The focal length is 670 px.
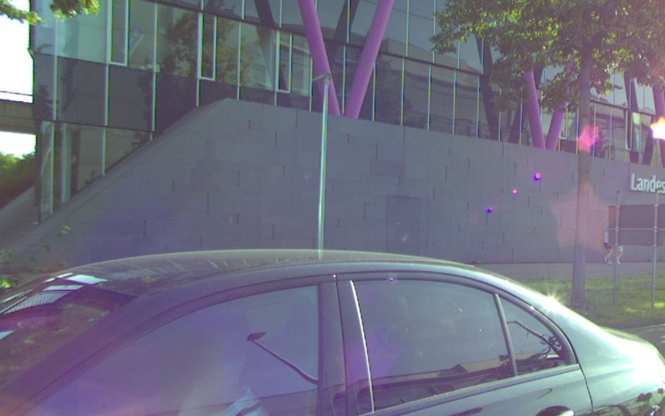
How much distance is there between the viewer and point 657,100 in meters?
33.8

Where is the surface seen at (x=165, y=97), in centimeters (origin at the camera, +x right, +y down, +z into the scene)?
(-515, -332, 2215)

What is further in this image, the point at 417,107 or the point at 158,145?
the point at 417,107

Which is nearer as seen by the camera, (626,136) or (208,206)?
(208,206)

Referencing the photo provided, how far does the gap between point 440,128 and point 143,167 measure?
1286cm

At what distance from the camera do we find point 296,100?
2438 centimetres

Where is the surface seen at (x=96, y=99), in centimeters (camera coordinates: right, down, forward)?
(-687, -306, 2120)

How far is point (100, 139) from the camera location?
25847 millimetres

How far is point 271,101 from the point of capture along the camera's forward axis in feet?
78.5

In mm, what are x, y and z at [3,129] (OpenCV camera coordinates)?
(-17850, -4061, 40116)

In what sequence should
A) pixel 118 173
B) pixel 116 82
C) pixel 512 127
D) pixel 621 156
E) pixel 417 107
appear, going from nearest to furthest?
pixel 118 173, pixel 116 82, pixel 417 107, pixel 512 127, pixel 621 156

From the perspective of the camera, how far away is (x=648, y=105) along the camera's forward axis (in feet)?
114

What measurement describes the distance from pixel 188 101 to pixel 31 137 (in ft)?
14.9

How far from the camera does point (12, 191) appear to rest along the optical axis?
106 ft

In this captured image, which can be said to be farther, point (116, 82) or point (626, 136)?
point (626, 136)

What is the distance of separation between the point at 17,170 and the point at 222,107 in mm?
18125

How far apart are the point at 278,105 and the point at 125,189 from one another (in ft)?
17.4

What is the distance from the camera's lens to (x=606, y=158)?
30642mm

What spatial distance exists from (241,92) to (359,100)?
3.98 meters

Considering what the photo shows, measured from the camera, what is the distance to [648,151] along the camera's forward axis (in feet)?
115

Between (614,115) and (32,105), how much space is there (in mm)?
26525

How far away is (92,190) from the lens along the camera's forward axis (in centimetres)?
1976

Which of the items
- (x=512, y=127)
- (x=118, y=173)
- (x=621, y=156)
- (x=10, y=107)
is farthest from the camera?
(x=10, y=107)
